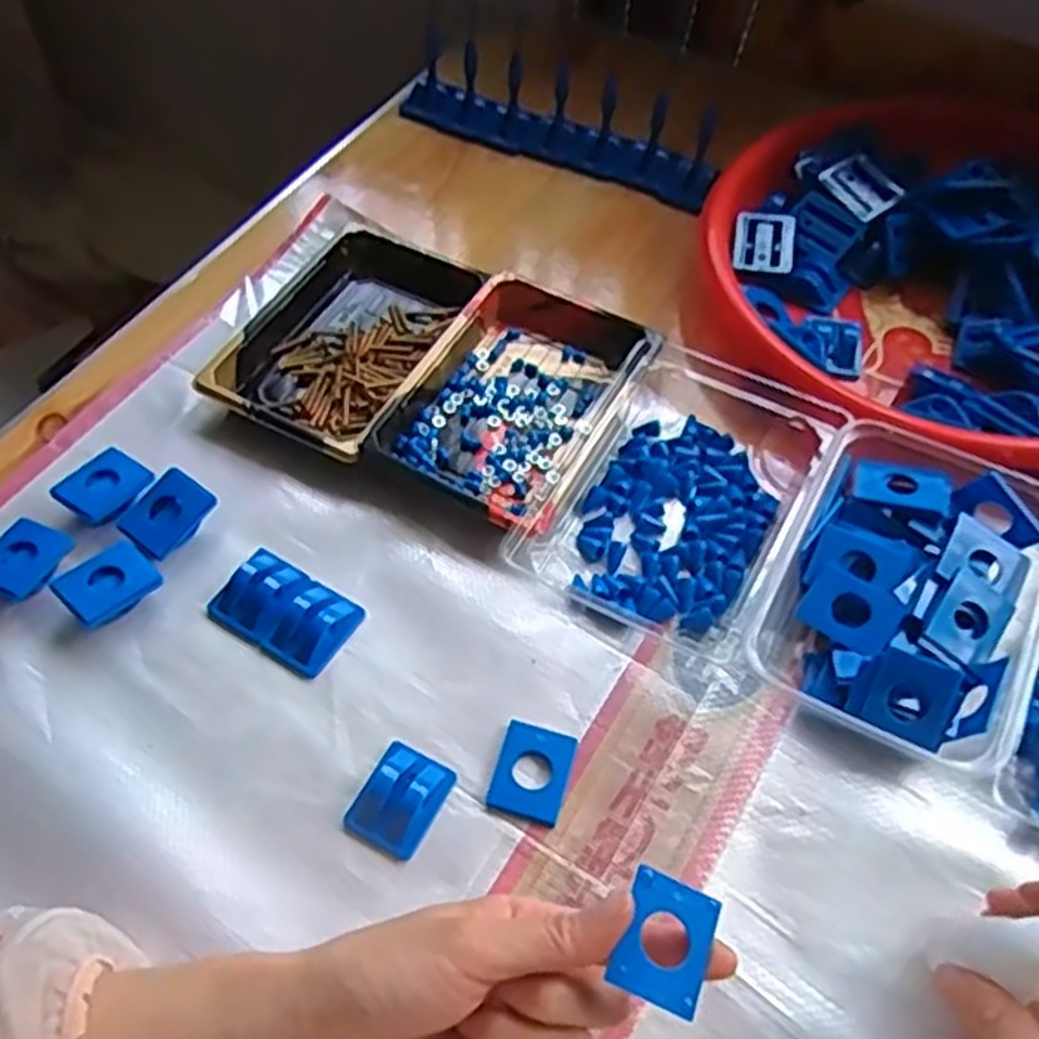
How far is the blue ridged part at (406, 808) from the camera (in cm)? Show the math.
Edges: (427, 756), (372, 847)
Actual span ≈ 4.6 cm
Span in the image = √((427 − 372)² + (847 − 756)²) = 106 px
Focal length ≈ 910 px
Distance from the camera = focal length × actual span ÷ span in the image = 910 × 4.6 ÷ 106 = 39.5 cm
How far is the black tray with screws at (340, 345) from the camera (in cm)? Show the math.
Edges: (401, 242), (267, 426)
Actual span ≈ 13.4 cm
Span in the image = √((401 − 267)² + (426 − 242)²) = 228 px
Distance from the camera = focal length × actual span ÷ span in the image = 910 × 13.4 ÷ 228 = 53.5 cm
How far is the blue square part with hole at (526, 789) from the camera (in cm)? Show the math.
Edges: (546, 728), (517, 819)
Actual span ≈ 4.2 cm
Span in the image = √((546 − 517)² + (819 − 728)²) = 96 px
Distance from the camera = focal length × actual span ÷ span in the image = 910 × 4.2 ÷ 96 = 39.8 cm
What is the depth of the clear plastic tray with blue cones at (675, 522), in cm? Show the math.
Edges: (740, 373), (613, 638)
Actual span ≈ 15.2 cm
Span in the image = √((740 − 613)² + (638 − 373)²) = 294 px
Distance from the camera = focal length × actual span ÷ span in the image = 910 × 15.2 ÷ 294 = 47.0 cm
